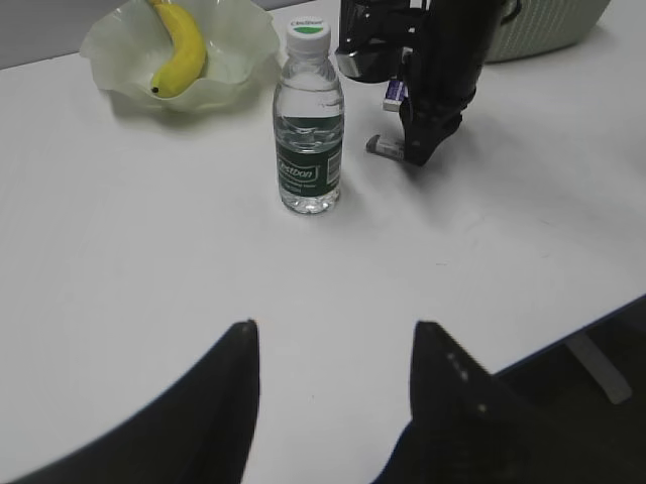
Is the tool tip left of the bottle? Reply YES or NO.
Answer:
NO
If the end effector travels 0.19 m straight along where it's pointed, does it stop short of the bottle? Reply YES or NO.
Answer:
YES
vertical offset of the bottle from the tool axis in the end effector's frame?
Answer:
Up: 0.034 m
